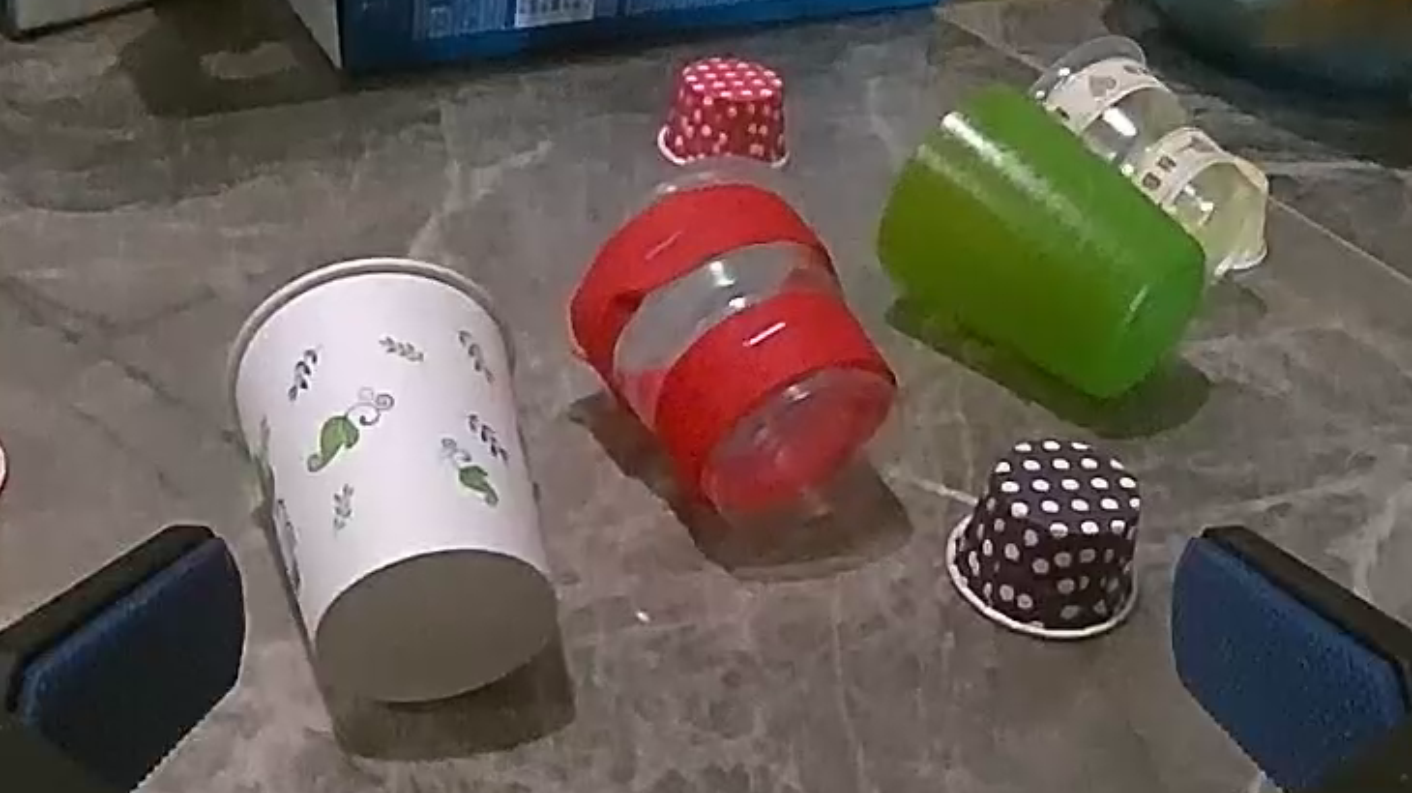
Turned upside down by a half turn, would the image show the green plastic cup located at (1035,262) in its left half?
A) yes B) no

A) yes

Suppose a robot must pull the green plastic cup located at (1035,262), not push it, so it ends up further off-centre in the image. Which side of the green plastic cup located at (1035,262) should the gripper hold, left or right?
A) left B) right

B) right

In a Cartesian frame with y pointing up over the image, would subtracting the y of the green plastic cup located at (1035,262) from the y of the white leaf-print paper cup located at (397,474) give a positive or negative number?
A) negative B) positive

A) negative

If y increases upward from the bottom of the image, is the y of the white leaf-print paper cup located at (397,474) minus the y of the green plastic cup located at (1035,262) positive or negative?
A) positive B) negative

B) negative

